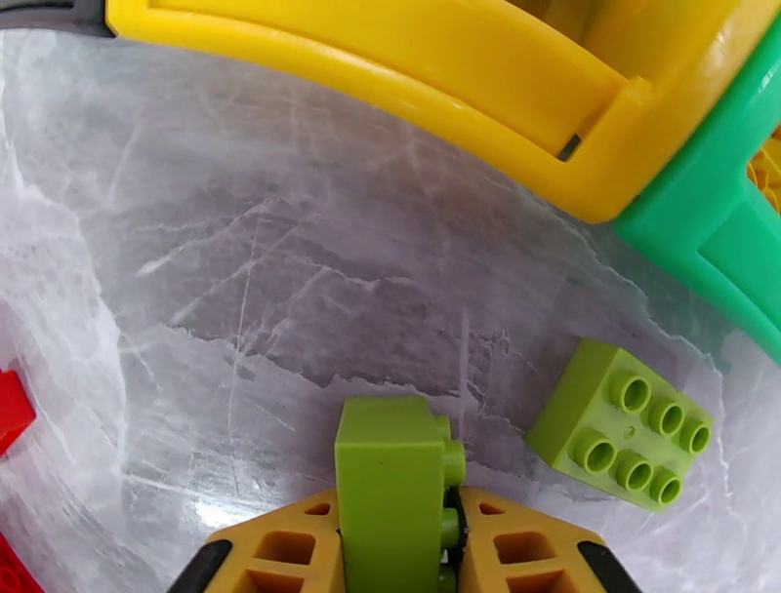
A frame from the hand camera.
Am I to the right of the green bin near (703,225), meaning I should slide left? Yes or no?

no

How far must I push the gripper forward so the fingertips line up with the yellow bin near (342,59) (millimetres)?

Measured along the approach axis, the fingertips are short of the yellow bin near (342,59) by 16 mm.

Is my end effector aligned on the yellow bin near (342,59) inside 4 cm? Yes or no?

no

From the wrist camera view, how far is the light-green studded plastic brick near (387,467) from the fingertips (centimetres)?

Measured at the fingertips, my distance to the light-green studded plastic brick near (387,467) is 3.3 cm.

